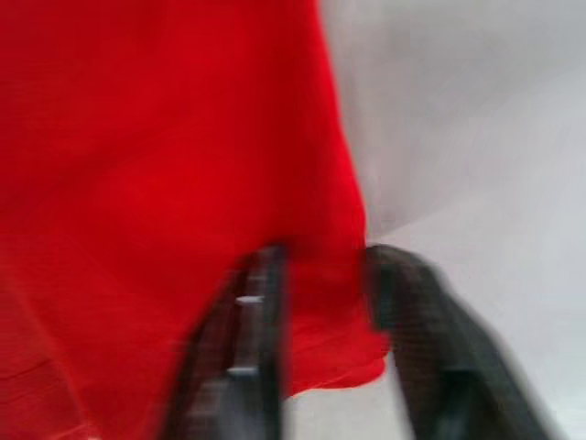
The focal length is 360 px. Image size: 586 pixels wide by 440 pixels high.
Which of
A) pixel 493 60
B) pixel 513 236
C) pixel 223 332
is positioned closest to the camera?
pixel 223 332

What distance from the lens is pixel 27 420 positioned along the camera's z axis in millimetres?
98

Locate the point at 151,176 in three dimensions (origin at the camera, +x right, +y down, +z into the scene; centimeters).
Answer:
(-3.4, -1.0, 8.5)

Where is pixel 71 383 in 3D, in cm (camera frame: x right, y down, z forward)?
(-5.9, 4.4, 9.5)

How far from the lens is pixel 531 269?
0.114 metres

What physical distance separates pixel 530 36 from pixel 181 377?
10.9 cm

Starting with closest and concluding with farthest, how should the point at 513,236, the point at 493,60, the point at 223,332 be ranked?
the point at 223,332 → the point at 493,60 → the point at 513,236

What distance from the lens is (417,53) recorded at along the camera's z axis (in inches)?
3.34

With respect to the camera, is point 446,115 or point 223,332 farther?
point 446,115

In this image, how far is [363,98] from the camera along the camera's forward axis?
0.086 metres

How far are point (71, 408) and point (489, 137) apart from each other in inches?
5.37

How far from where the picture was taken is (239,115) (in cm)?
8.2

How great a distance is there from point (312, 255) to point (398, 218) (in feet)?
0.087

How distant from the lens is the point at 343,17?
3.08 inches

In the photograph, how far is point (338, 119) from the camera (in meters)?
0.086

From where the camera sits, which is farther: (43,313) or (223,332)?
(43,313)

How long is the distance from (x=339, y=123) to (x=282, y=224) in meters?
0.029

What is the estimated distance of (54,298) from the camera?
0.088 meters

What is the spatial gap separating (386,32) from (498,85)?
0.111 ft

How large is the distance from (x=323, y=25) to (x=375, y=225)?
5.1 cm

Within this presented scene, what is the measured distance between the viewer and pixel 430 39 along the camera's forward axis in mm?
84

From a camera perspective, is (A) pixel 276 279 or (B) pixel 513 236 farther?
(B) pixel 513 236

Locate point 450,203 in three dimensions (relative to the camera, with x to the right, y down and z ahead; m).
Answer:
(0.045, -0.004, 0.102)
